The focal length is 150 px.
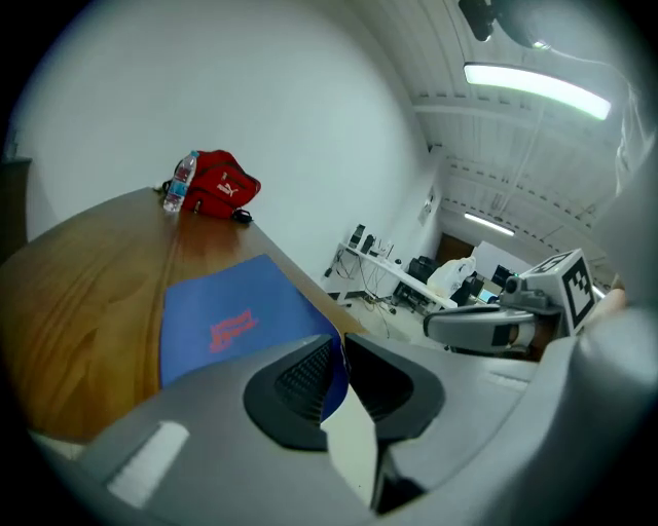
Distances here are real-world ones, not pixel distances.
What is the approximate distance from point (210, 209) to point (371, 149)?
139.8 cm

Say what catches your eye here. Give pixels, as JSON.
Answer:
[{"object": "blue cover", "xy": [226, 317]}]

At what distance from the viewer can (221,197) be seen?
540 mm

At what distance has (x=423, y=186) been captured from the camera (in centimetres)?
206.2

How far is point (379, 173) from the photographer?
1.46 m

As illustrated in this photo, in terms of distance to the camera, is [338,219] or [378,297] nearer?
[338,219]

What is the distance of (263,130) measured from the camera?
0.68 m

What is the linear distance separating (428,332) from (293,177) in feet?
3.55

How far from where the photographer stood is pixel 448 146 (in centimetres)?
179.8

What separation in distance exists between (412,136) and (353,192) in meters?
1.31

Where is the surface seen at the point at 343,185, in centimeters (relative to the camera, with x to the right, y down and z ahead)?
(9.8, -64.8, 124.2)

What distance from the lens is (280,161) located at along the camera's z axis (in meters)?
0.83

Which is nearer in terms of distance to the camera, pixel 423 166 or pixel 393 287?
pixel 423 166

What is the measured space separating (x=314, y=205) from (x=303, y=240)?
292 mm

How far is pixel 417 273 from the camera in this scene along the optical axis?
9.650 feet

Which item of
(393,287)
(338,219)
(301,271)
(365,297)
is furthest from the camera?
(393,287)

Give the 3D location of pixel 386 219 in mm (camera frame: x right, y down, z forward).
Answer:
(706, -555, 1947)

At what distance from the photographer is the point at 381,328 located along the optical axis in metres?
1.90
